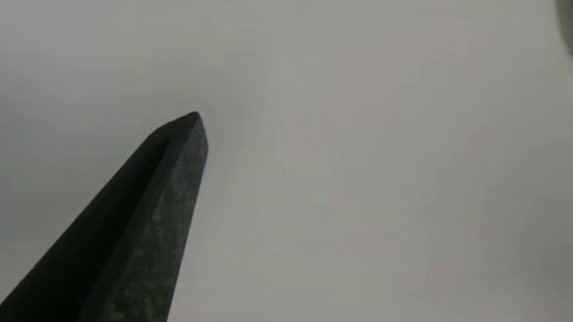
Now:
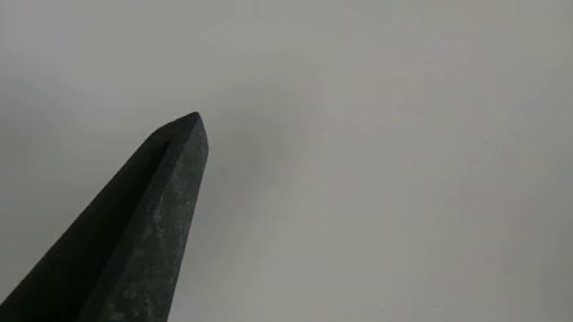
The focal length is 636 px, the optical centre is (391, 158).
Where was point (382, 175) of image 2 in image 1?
[365, 145]
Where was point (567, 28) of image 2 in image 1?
[533, 16]
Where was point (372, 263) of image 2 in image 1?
[356, 224]
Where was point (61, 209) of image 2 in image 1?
[77, 172]
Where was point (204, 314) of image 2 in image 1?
[205, 267]
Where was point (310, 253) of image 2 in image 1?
[299, 214]
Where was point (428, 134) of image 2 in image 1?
[406, 109]
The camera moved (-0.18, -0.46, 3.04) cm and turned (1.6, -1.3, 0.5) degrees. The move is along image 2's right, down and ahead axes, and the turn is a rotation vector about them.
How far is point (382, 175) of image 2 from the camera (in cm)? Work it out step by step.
Match in image 1: (365, 145)
Lens distortion: small
Without the rotation = (365, 145) rotated by (-1.6, 1.3, -0.5) degrees = (379, 163)
Shift in y = 163 − 175 = -12 px
Pixels from centre = 163 − 158 = 5 px
Depth = (focal length × move down − pixels from centre × move ahead) ÷ shift = (636 × (-0.46) − 5 × 3.04) ÷ (-12) = (-292.56 − 15.2) ÷ (-12) = -307.76 ÷ (-12) = 25.6 cm
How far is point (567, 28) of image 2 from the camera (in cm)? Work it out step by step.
Match in image 1: (533, 16)
Lens distortion: small
Without the rotation = (533, 16) rotated by (-1.6, 1.3, -0.5) degrees = (546, 33)
Shift in x = 546 − 567 = -21 px
Pixels from centre = 546 − 391 = 155 px
Depth = (focal length × move right − pixels from centre × move ahead) ÷ shift = (636 × (-0.18) − 155 × 3.04) ÷ (-21) = (-114.48 − 471.2) ÷ (-21) = -585.68 ÷ (-21) = 27.9 cm
